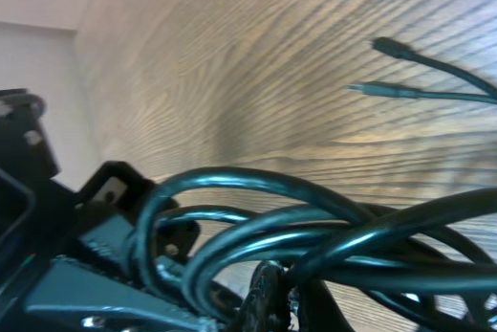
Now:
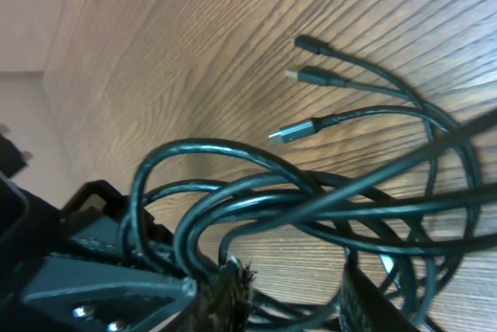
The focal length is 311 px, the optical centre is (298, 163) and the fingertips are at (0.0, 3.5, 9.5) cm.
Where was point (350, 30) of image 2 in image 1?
[424, 22]
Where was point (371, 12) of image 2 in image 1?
[452, 5]
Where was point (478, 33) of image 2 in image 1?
out of view
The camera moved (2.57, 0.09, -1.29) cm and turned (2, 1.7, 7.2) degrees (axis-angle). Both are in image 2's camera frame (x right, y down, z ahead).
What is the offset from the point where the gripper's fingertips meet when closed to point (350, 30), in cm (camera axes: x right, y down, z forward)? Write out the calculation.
In image 1: (424, 22)
Lens distortion: small
With the camera's turn undone = (424, 22) rotated by (-2, -1.7, -7.2) degrees = (394, 23)
Shift in x = 394 - 350 = 44 px
Pixels from centre = 394 - 298 = 96 px
Depth = (focal length * move right - pixels from centre * move ahead) / shift = (311 * 2.57 - 96 * (-1.29)) / 44 = (799.27 - (-123.84)) / 44 = 923.11 / 44 = 21.0 cm
Right of the camera = (x - centre x) * depth / focal length = (350 - 298) * 21.0 / 311 = 3.5 cm
Down from the camera = (y - centre y) * depth / focal length = (30 - 163) * 21.0 / 311 = -9.0 cm
Offset = (right, down, depth) - fingertips = (3.5, -9.0, 21.0) - (0.0, 3.5, 9.5) = (3.5, -12.5, 11.5) cm
Is that point where the fingertips would close? no
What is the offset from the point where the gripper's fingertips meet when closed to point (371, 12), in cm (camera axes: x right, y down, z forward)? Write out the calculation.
In image 1: (452, 5)
Lens distortion: small
With the camera's turn undone = (452, 5) rotated by (-2, -1.7, -7.2) degrees = (419, 4)
Shift in x = 419 - 371 = 48 px
Pixels from centre = 419 - 298 = 121 px
Depth = (focal length * move right - pixels from centre * move ahead) / shift = (311 * 2.57 - 121 * (-1.29)) / 48 = (799.27 - (-156.09)) / 48 = 955.36 / 48 = 19.9 cm
Right of the camera = (x - centre x) * depth / focal length = (371 - 298) * 19.9 / 311 = 4.7 cm
Down from the camera = (y - centre y) * depth / focal length = (12 - 163) * 19.9 / 311 = -9.7 cm
Offset = (right, down, depth) - fingertips = (4.7, -9.7, 19.9) - (0.0, 3.5, 9.5) = (4.7, -13.2, 10.4) cm
Is that point where the fingertips would close? no
